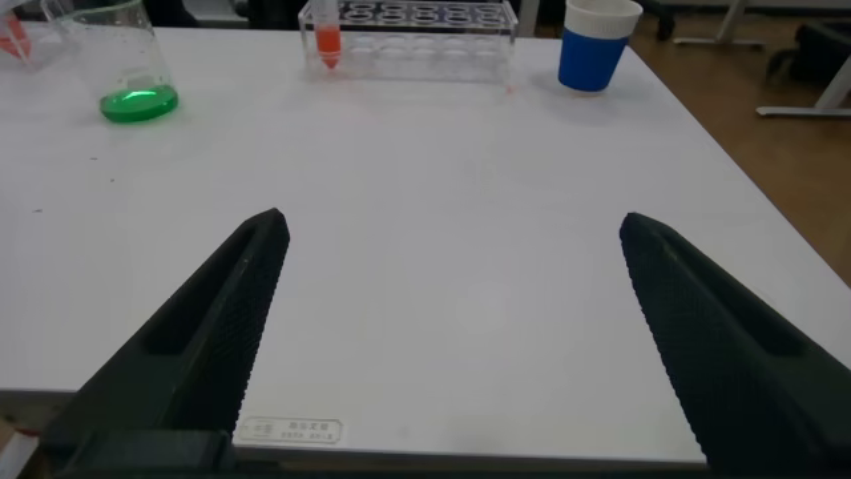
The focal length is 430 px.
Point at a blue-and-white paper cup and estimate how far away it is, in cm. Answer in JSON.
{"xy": [601, 20], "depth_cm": 43.1}
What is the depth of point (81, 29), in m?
0.37
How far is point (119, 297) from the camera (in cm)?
27.6
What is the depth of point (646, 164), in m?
0.40
